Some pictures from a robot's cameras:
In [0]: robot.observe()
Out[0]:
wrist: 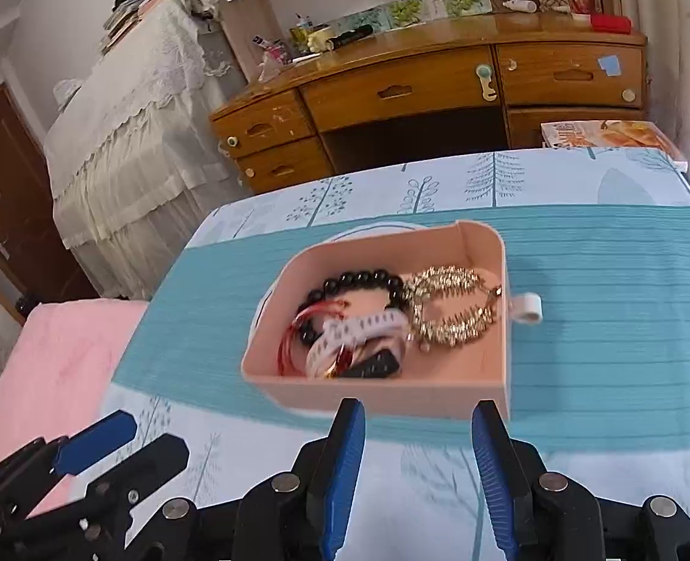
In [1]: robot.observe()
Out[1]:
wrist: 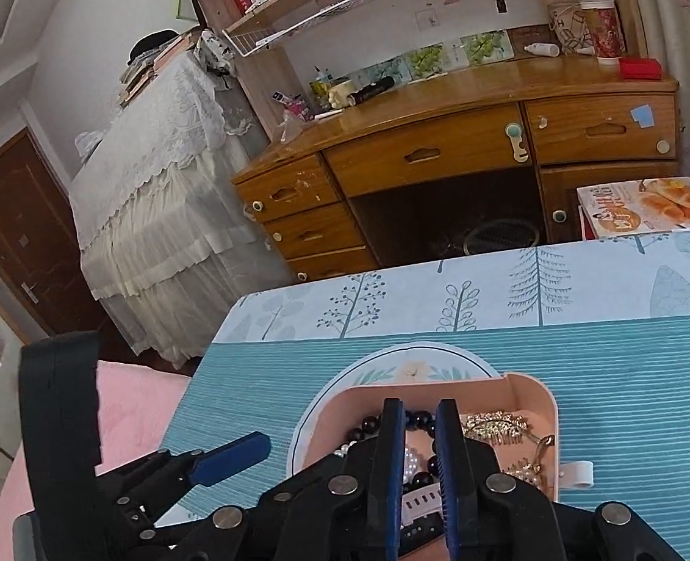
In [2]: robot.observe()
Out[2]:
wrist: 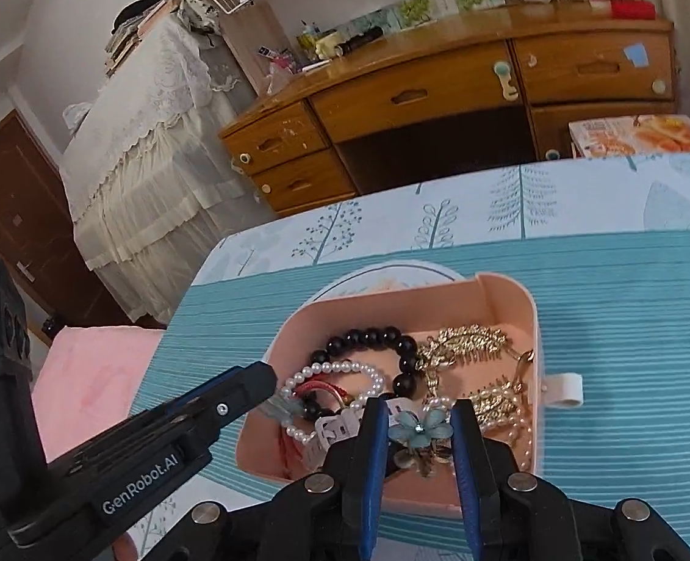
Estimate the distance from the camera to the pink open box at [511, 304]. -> 230 millimetres
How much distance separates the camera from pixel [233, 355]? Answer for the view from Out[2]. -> 369 millimetres
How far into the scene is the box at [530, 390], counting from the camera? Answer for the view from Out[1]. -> 228 millimetres
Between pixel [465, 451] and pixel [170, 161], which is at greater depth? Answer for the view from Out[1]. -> pixel [170, 161]
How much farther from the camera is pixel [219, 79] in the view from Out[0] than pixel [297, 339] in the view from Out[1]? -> 780 millimetres
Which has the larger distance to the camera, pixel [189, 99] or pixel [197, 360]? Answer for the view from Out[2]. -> pixel [189, 99]
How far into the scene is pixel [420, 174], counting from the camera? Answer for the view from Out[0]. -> 445 millimetres
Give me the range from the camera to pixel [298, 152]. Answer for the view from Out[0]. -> 1162 millimetres
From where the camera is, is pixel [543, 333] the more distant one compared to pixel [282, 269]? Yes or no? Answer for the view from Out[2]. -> no
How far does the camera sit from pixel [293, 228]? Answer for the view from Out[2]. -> 495 millimetres
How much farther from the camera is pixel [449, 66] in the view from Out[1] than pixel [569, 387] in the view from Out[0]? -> 1000 millimetres
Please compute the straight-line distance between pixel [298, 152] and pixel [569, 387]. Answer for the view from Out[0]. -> 1114 millimetres
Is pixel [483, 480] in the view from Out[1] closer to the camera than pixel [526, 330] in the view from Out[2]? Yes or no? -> yes
